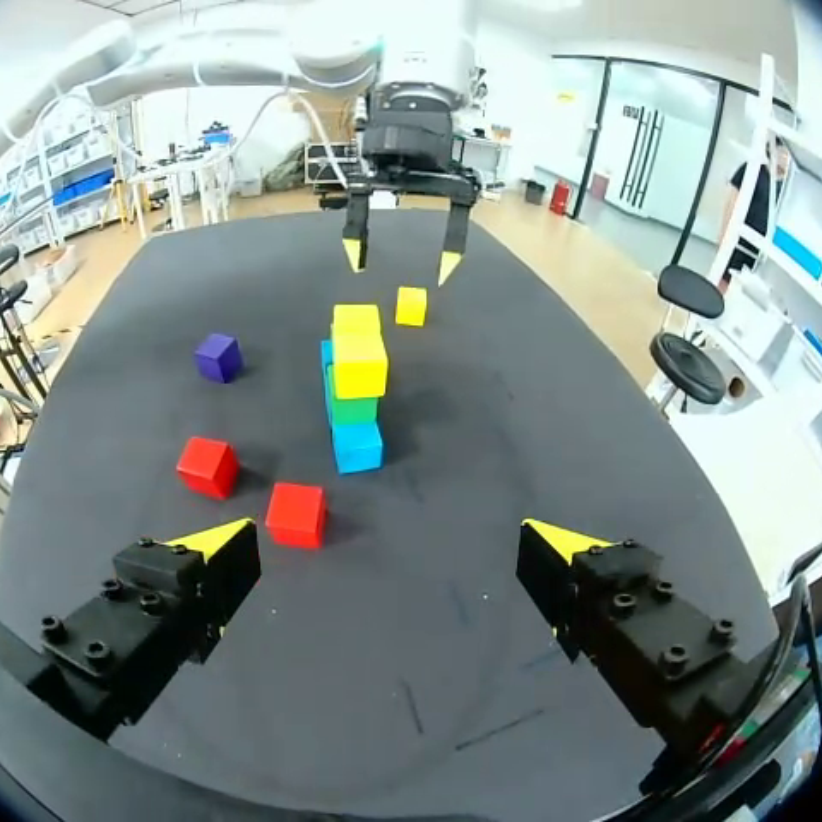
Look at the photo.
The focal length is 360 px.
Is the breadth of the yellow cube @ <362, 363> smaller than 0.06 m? yep
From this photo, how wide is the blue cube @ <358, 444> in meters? 0.033 m
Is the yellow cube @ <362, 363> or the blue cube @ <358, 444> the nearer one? The yellow cube is closer to the camera.
